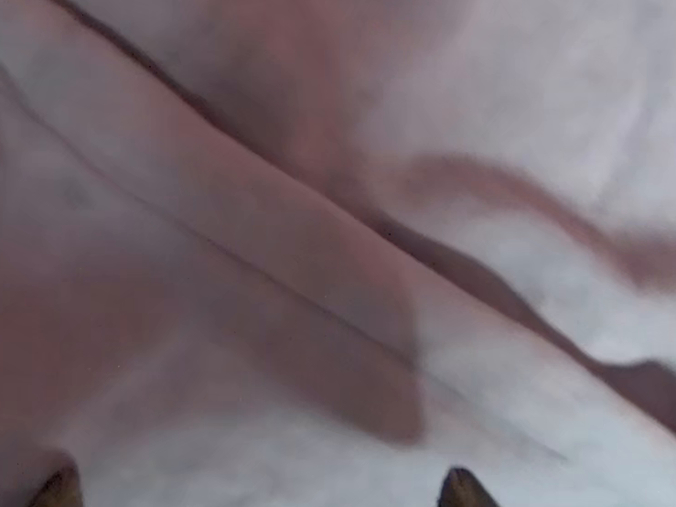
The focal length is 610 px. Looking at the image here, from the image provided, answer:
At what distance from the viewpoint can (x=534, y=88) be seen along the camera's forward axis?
11.7 cm

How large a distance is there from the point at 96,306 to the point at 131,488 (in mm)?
31

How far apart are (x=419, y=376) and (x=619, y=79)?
66 millimetres

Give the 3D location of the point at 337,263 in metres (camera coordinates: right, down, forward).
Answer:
(-0.001, 0.001, 0.108)

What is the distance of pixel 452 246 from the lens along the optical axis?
0.120 meters

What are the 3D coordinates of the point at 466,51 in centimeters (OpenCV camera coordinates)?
(2.2, -3.4, 10.9)

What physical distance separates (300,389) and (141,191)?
0.045 meters

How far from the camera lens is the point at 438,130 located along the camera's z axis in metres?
0.112

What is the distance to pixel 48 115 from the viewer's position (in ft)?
0.269

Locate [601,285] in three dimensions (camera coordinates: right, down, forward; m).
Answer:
(0.051, 0.005, 0.131)

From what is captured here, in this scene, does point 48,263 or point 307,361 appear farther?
point 307,361

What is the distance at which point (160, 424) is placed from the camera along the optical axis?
0.346 feet

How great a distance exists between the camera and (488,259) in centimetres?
12.4

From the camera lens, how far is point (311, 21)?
0.096 m

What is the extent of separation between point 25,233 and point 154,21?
35mm

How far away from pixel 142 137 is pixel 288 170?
0.025 m

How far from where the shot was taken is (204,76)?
91 mm

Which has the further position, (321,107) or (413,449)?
(413,449)

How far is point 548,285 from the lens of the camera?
128mm

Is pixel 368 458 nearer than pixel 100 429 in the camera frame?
No
